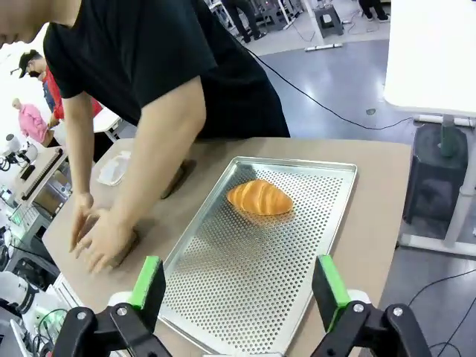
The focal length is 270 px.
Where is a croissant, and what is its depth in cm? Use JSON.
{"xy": [256, 196], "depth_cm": 49.0}
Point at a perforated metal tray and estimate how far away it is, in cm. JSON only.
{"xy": [239, 267], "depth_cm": 45.8}
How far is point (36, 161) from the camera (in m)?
2.123
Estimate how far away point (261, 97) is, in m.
0.688
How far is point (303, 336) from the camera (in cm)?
33.0
